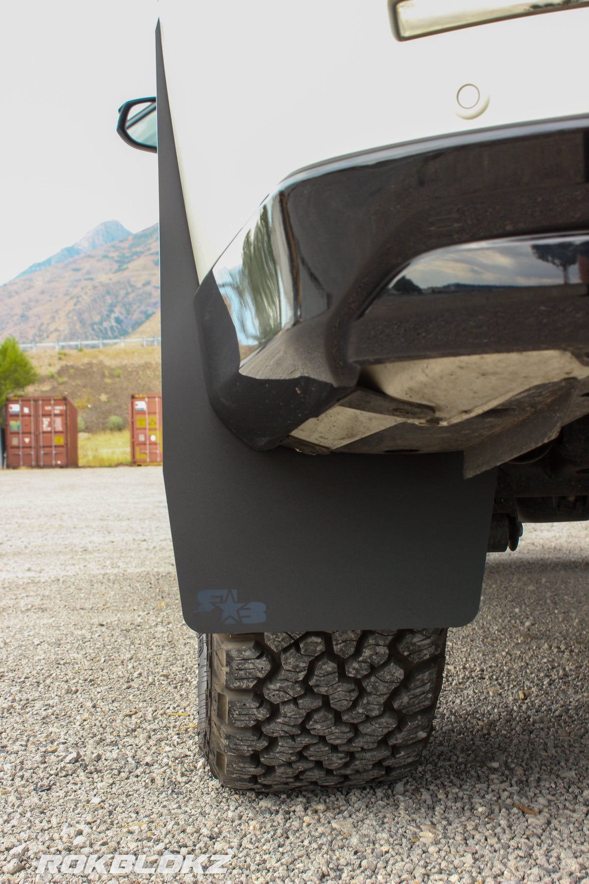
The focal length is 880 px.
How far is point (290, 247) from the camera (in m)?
2.013
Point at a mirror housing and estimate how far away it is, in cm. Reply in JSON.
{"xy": [139, 124], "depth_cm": 352.1}
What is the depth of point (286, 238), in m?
2.014
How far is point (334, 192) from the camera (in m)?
1.954
